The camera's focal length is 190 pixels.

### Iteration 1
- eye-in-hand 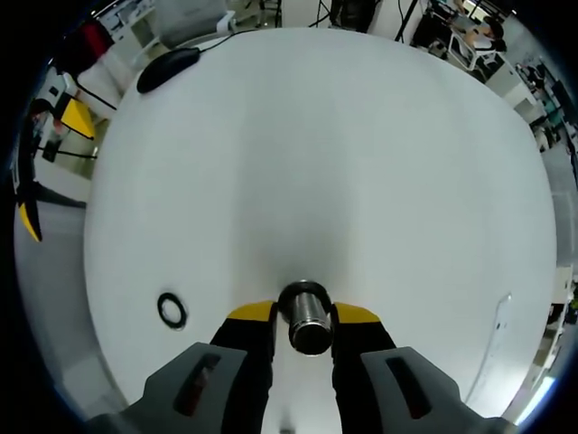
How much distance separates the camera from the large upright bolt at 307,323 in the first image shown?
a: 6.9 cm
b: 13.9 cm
a
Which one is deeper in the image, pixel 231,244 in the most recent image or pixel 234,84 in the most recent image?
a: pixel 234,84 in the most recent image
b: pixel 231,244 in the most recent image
a

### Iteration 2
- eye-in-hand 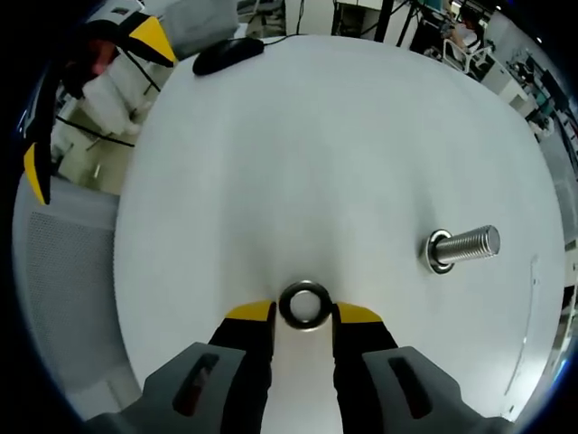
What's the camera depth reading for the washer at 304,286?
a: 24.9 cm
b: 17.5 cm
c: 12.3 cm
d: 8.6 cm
c
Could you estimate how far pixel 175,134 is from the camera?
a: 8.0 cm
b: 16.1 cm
b
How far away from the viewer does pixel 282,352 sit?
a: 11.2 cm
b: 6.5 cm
a
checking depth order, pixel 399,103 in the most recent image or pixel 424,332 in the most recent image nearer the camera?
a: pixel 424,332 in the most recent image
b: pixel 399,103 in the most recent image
a
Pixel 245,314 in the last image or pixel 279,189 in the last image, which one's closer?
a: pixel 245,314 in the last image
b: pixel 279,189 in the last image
a
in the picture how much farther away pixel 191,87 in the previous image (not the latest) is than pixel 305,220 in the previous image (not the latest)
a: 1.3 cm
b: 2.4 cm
b
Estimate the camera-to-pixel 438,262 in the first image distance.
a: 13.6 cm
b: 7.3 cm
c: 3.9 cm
a
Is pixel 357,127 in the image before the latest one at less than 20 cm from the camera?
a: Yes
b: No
a
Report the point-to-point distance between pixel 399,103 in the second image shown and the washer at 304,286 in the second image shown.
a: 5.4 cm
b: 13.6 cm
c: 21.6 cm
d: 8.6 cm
c
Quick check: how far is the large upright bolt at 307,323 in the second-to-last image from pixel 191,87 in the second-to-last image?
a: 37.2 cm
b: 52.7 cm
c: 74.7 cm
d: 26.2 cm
d
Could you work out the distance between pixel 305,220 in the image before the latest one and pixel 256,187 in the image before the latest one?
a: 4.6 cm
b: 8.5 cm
a
